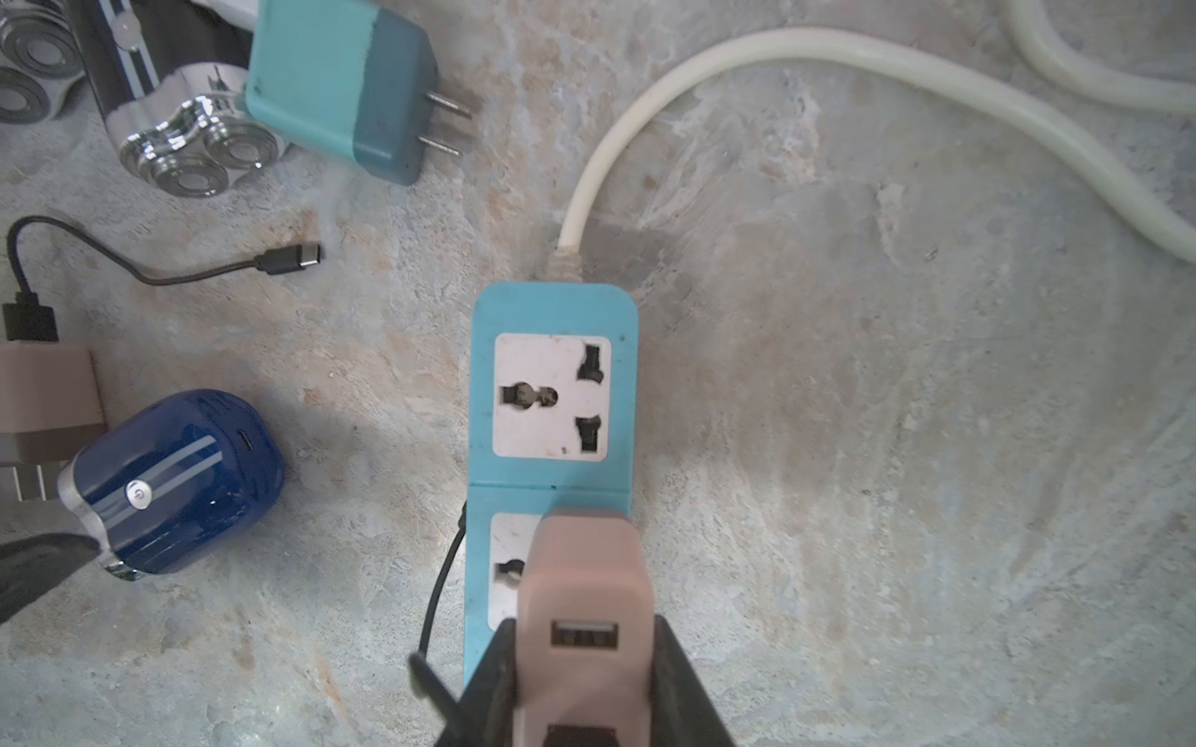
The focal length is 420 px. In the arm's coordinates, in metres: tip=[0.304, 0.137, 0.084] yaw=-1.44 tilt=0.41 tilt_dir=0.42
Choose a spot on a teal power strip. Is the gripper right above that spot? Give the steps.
Teal power strip: pixel (554, 333)
Spot straight below the gripper: (582, 635)
Offset right in the image ≈ -0.011 m
Offset up in the image ≈ 0.065 m
Image right, in the arm's axes = (cos(yaw), sin(yaw)) = (cos(-1.44), sin(-1.44)) = (0.130, -0.991)
Image up, in the arm's axes = (-sin(yaw), cos(yaw)) = (0.991, 0.130)
Move = offset right · image right + offset up · image up = -0.011 · (0.130, -0.991) + 0.065 · (0.991, 0.130) = (0.063, 0.019) m
Target = tip + move = (0.304, 0.137) + (0.063, 0.019) = (0.367, 0.156) m
Distance to move = √(0.063² + 0.019²) = 0.066 m
Lined up (within 0.02 m)? 0.066 ≥ 0.02, so no
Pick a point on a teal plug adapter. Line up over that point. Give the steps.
Teal plug adapter: pixel (342, 63)
Spot straight below the gripper: (582, 635)
Offset right in the image ≈ -0.076 m
Offset up in the image ≈ 0.140 m
Image right, in the arm's axes = (cos(yaw), sin(yaw)) = (cos(-1.44), sin(-1.44)) = (0.130, -0.991)
Image up, in the arm's axes = (-sin(yaw), cos(yaw)) = (0.991, 0.130)
Move = offset right · image right + offset up · image up = -0.076 · (0.130, -0.991) + 0.140 · (0.991, 0.130) = (0.129, 0.094) m
Target = tip + move = (0.304, 0.137) + (0.129, 0.094) = (0.433, 0.231) m
Distance to move = √(0.129² + 0.094²) = 0.160 m
Lined up before moving (within 0.02 m)? 0.160 ≥ 0.02, so no
